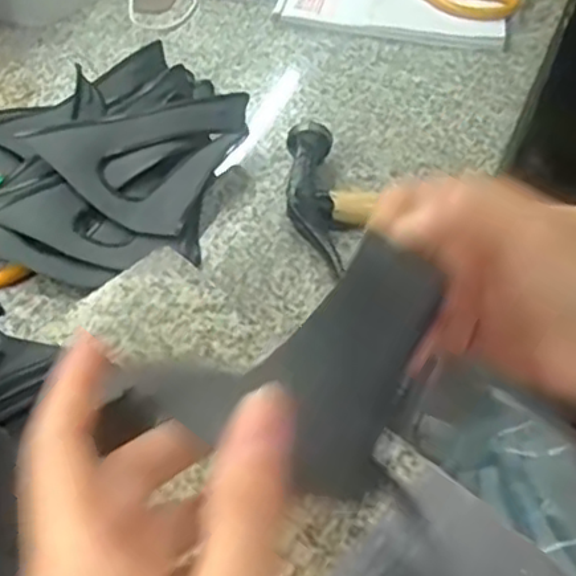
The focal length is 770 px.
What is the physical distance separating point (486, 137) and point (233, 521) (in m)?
0.471

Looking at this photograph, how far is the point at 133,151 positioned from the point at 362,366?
32.3 cm

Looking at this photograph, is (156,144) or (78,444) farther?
(156,144)

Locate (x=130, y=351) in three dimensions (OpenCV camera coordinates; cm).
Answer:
(-8.6, 3.4, 42.4)

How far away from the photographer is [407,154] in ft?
1.976

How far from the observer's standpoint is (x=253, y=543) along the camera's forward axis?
0.708 ft

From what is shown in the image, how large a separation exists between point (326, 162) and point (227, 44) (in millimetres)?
184

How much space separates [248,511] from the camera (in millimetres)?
220

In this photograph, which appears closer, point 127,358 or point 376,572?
point 376,572

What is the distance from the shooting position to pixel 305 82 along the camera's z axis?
0.654m

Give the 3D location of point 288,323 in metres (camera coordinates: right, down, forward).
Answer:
(-0.001, 0.021, 0.497)

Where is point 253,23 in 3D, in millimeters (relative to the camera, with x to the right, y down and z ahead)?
(-33, -256, 720)

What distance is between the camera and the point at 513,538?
1.215 feet

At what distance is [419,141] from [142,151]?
219 mm

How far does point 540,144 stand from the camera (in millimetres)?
1555

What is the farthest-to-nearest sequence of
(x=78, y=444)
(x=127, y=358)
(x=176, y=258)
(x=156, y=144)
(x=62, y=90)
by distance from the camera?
(x=62, y=90)
(x=156, y=144)
(x=176, y=258)
(x=127, y=358)
(x=78, y=444)

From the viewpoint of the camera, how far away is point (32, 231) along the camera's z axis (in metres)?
0.514

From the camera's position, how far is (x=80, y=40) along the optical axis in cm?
70.3

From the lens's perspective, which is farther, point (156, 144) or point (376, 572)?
point (156, 144)

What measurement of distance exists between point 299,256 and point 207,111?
147mm

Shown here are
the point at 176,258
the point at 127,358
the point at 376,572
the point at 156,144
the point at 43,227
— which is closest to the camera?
the point at 376,572

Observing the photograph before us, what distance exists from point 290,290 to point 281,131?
0.537 feet

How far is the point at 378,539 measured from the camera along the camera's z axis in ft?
1.203
